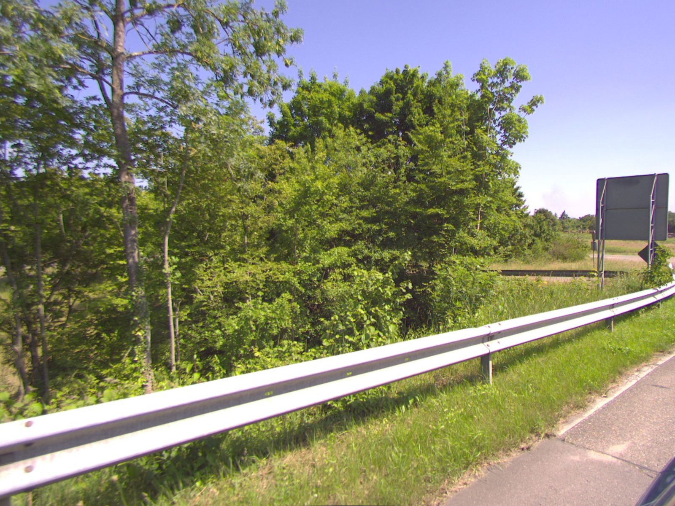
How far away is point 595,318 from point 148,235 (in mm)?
8129

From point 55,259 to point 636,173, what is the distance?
52.8 ft

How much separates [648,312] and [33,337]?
1232 centimetres

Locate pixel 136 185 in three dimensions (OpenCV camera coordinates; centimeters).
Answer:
(-305, -99, 646)

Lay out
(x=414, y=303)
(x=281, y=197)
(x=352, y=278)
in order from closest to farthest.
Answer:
(x=281, y=197) → (x=352, y=278) → (x=414, y=303)

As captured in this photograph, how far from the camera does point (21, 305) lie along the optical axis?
799 centimetres

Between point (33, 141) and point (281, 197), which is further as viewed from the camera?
point (281, 197)

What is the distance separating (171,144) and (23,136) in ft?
7.50

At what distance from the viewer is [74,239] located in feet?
28.6

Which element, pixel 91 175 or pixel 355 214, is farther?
pixel 355 214

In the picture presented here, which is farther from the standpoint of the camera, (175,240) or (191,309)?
(191,309)

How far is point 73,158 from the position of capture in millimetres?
9490

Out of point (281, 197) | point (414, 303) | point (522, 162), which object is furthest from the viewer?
point (414, 303)

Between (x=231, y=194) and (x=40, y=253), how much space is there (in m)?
3.63

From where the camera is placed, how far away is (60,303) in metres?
9.02

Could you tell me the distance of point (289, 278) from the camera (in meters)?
10.2

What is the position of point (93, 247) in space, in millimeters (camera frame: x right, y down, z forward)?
(-4533, -95, 7944)

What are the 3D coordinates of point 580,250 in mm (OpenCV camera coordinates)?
(32108, -316, 54154)

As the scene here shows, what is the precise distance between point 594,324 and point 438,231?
7107 millimetres

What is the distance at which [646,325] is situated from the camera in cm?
733

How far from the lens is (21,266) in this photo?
8.41 m

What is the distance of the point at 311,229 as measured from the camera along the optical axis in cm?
1287

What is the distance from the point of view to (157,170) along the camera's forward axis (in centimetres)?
872
